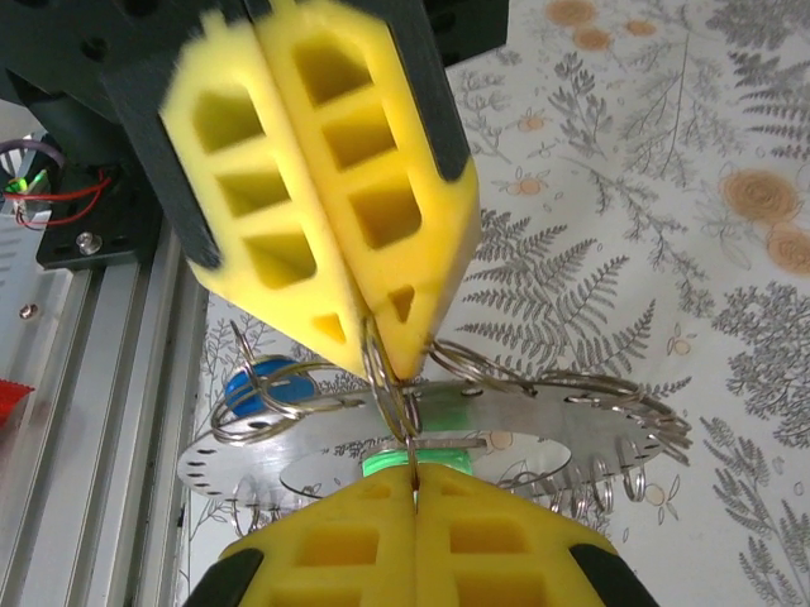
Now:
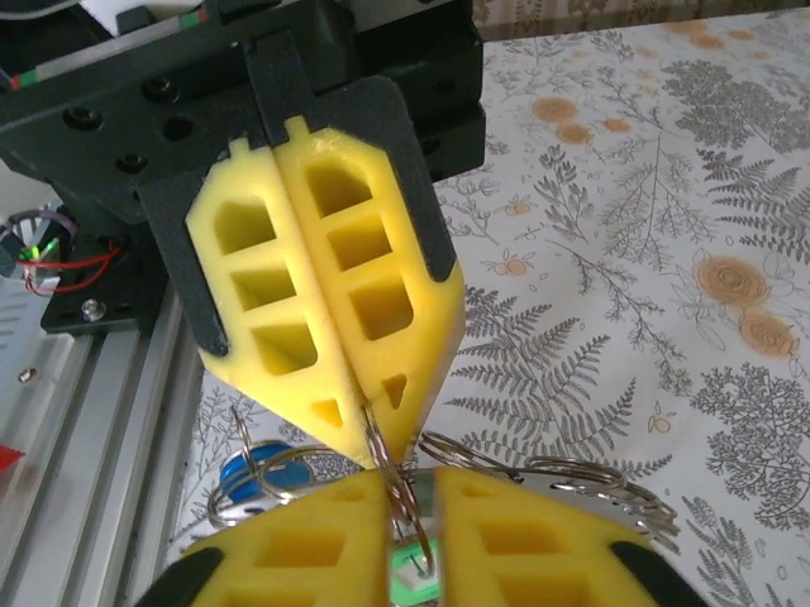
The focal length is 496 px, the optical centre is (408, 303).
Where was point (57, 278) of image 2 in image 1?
[49, 212]
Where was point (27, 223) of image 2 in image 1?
[15, 154]
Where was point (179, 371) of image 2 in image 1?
[182, 304]
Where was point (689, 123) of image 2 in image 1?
[720, 22]
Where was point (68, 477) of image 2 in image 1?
[80, 410]
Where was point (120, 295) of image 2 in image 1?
[116, 227]
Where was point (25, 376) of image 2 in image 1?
[27, 312]
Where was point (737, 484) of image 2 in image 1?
[757, 405]
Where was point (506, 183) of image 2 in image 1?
[519, 97]
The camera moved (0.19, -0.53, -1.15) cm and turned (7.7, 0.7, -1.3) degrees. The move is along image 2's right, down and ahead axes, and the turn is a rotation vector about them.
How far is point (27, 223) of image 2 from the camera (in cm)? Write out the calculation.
Match in image 1: (15, 154)
Lens distortion: small
With the camera's turn undone = (15, 154) rotated by (-7.7, -0.7, 1.3) degrees = (20, 215)
Shift in y = 215 − 223 = -8 px, too small to triangulate
Depth ≈ 38.3 cm
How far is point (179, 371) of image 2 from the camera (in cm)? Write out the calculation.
Match in image 1: (182, 304)
Lens distortion: small
With the camera's turn undone = (182, 304) rotated by (-7.7, -0.7, 1.3) degrees = (172, 366)
Shift in x = 172 − 179 = -7 px, too small to triangulate
Depth ≈ 29.6 cm
